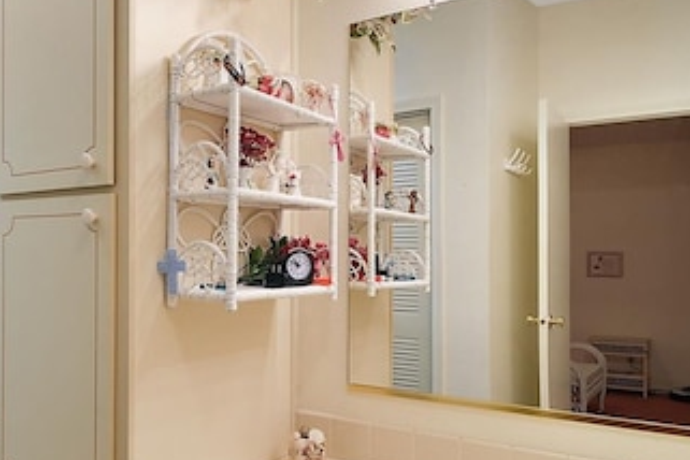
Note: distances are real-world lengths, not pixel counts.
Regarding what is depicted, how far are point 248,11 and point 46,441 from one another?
3.62ft

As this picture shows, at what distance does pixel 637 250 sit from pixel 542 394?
14.1 inches

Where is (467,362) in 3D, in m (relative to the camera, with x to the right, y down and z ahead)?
(0.28, 0.31, 1.46)

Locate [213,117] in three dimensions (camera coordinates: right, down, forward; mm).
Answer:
(-303, -254, 1349)

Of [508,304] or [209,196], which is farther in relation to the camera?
[508,304]

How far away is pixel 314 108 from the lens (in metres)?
1.43

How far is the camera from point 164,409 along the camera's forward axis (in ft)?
3.90

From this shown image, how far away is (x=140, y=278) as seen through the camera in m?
1.14

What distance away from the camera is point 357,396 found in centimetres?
157

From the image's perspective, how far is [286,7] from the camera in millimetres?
1630

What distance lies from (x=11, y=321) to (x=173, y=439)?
470 mm

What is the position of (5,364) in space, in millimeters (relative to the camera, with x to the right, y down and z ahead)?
(-789, 311, 1288)

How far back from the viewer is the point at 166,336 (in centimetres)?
120

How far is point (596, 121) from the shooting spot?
1375mm

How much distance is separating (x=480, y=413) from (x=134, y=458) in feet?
2.56

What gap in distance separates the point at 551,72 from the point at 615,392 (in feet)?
2.28

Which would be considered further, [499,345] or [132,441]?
[499,345]

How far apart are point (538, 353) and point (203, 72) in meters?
0.96

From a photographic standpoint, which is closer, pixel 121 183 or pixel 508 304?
pixel 121 183

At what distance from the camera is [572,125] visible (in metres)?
1.39

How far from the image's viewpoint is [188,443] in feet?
4.10
